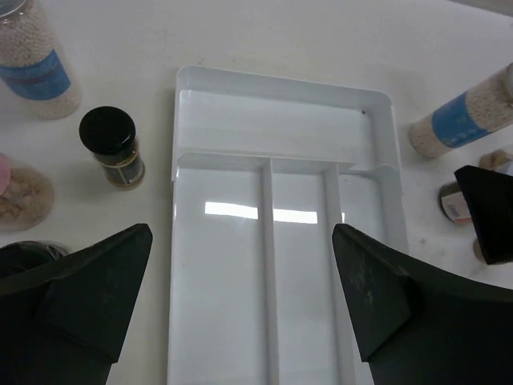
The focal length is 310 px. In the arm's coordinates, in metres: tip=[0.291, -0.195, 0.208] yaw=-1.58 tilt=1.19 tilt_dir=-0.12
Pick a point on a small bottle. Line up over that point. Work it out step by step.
Small bottle: at (107, 128)
Where the gripper would land: (196, 265)
Error right in the image ≈ -0.083 m
Error up in the image ≈ 0.092 m
Image right, in the arm's axes = (cos(yaw), sin(yaw)) = (cos(-1.58), sin(-1.58)) = (-0.009, -1.000)
Image up, in the arm's axes = (-sin(yaw), cos(yaw)) = (1.000, -0.009)
Move = error right × image right + error up × image up = -0.083 × (-0.009, -1.000) + 0.092 × (1.000, -0.009) = (0.093, 0.082) m
New position = tip + move = (0.291, -0.195) + (0.093, 0.082) = (0.384, -0.113) m
Length of the move = √(0.093² + 0.082²) = 0.124 m
Lined up already (within 0.02 m)? 0.124 ≥ 0.02, so no
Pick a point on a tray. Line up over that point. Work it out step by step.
Tray: at (282, 160)
Where the gripper would land: (196, 265)
Error right in the image ≈ 0.086 m
Error up in the image ≈ 0.113 m
Image right, in the arm's axes = (cos(yaw), sin(yaw)) = (cos(-1.58), sin(-1.58)) = (-0.009, -1.000)
Image up, in the arm's axes = (-sin(yaw), cos(yaw)) = (1.000, -0.009)
Move = error right × image right + error up × image up = 0.086 × (-0.009, -1.000) + 0.113 × (1.000, -0.009) = (0.112, -0.087) m
New position = tip + move = (0.291, -0.195) + (0.112, -0.087) = (0.403, -0.282) m
Length of the move = √(0.112² + (-0.087)²) = 0.142 m
Lined up already (within 0.02 m)? 0.142 ≥ 0.02, so no
